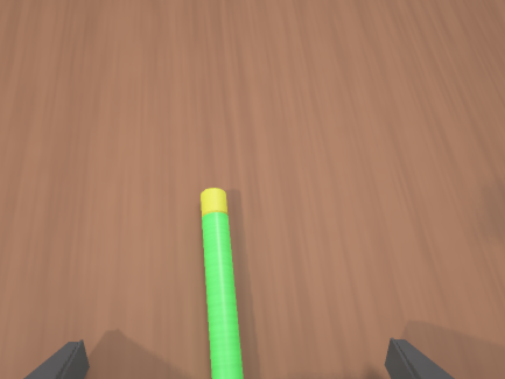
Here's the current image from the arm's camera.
How far must I translate sideways so my jaws align with the marker in meters? Digits only. Count right as positive.
-0.005
Which one is the hand closer to, the surface at (463, 39) or the surface at (13, 197)?
surface at (13, 197)
How far is the marker beyond where the jaws currently end, along the gripper axis in meters? Digits only.
0.006
From fingertips to the surface at (55, 21), what's the distance in meters? Digits only.
0.205
